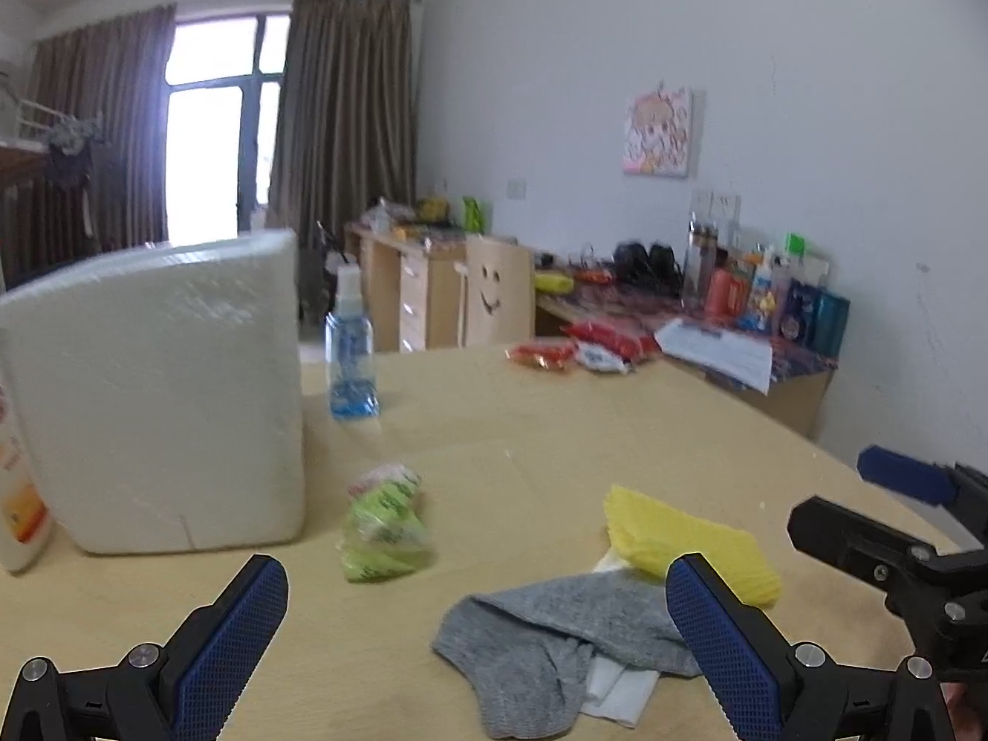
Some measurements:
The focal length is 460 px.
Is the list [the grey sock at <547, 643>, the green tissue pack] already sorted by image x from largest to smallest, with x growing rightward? yes
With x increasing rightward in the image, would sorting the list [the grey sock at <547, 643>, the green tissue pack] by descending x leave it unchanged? yes
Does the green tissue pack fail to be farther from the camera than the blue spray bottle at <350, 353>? yes
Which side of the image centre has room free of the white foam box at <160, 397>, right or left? right
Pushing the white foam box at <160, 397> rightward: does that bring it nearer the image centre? yes
